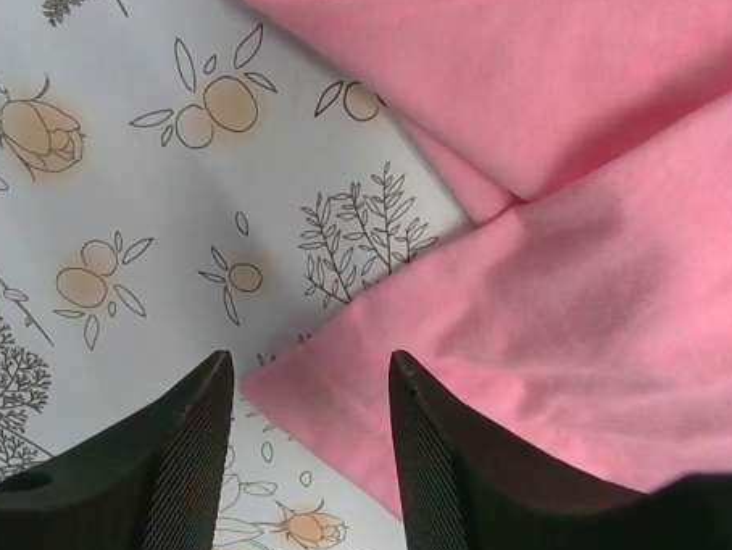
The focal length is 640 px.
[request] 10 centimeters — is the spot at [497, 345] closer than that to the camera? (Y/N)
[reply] N.
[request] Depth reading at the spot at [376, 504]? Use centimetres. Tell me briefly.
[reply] The spot at [376, 504] sits about 19.7 centimeters away.
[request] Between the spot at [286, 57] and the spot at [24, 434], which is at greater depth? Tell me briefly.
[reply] The spot at [24, 434] is the farther one.
